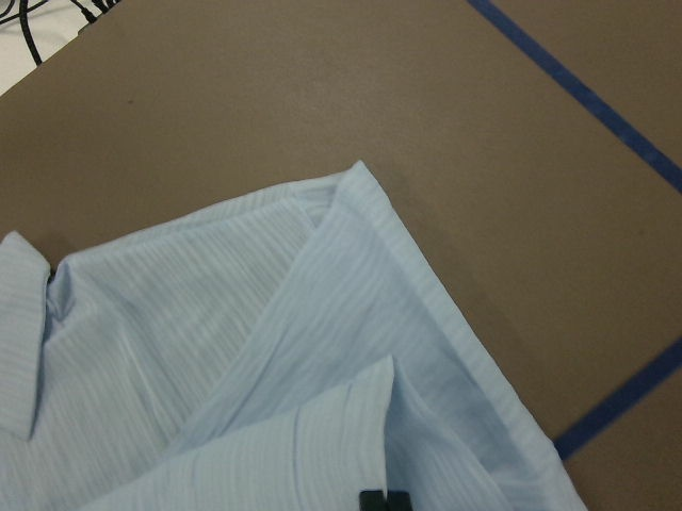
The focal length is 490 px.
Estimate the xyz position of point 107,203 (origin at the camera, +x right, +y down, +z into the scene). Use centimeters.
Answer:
(-15.3, -3.3, 32.1)

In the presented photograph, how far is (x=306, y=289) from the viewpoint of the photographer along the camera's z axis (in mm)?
277

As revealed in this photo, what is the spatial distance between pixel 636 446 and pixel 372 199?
17.6 cm

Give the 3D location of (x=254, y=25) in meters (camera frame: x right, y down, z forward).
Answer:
(-0.060, -0.157, 0.337)

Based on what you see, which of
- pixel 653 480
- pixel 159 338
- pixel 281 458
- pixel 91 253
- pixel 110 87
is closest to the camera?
pixel 281 458

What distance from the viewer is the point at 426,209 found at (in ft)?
0.908

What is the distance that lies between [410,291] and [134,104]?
0.230 metres

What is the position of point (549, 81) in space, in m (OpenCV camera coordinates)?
(0.119, -0.100, 0.284)

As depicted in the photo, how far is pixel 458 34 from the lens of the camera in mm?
304

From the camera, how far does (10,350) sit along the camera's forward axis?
304mm

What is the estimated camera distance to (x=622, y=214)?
25.6cm

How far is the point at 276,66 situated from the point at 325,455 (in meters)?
0.244

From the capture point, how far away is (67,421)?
28.6 centimetres

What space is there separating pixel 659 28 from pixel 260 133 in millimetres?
240

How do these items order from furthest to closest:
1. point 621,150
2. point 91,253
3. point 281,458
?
point 91,253, point 621,150, point 281,458

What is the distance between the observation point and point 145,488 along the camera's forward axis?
0.216 meters

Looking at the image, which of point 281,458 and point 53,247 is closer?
point 281,458

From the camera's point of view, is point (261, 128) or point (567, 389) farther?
point (261, 128)

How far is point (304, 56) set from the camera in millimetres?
322

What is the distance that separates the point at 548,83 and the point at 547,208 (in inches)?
3.02

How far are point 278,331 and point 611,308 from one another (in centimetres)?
17.2

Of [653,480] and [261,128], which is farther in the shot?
[261,128]

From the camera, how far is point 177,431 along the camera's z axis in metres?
0.271
